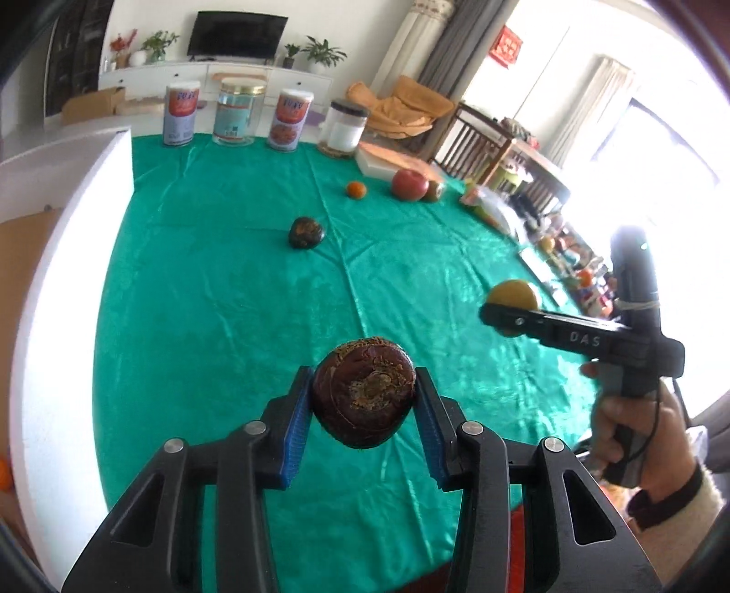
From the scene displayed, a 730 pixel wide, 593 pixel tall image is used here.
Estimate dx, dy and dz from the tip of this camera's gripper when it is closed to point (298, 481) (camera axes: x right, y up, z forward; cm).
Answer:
(-4.7, -9.9, 4.5)

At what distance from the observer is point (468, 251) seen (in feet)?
1.591

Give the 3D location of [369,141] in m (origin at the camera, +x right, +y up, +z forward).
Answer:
(0.067, 1.350, 2.095)

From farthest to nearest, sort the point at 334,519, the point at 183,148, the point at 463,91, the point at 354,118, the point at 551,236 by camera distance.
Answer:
the point at 463,91 > the point at 551,236 > the point at 354,118 > the point at 183,148 > the point at 334,519

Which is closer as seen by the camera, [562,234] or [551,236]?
[551,236]

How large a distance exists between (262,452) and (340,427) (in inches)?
1.41

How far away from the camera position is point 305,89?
2.064 m

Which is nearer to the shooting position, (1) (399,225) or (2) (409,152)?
(1) (399,225)

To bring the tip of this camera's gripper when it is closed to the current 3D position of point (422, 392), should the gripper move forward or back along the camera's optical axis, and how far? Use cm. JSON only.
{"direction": "back", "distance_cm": 3.8}

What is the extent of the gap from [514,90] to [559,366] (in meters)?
2.887

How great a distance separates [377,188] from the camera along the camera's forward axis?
0.502m

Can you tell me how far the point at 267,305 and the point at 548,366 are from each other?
420 mm

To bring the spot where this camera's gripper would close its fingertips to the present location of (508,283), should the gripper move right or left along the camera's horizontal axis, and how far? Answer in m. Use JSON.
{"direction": "right", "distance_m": 0.122}

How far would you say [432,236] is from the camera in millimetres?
461

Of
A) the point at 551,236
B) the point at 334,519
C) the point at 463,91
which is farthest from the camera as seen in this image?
the point at 463,91

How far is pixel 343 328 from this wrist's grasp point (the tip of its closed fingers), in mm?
150

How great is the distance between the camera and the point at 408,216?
0.478m

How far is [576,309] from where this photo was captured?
1.868 ft

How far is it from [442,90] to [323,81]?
3.663 feet

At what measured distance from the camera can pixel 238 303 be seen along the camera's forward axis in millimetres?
250

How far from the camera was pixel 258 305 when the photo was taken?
0.845 feet

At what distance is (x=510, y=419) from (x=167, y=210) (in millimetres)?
495

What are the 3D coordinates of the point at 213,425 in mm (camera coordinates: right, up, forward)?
(-112, -94, 177)

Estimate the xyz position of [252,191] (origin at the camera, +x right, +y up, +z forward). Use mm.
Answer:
(-155, 157, 361)

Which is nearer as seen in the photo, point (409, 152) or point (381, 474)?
point (381, 474)

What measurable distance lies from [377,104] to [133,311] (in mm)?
2262

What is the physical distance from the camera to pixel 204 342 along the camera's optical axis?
21.4cm
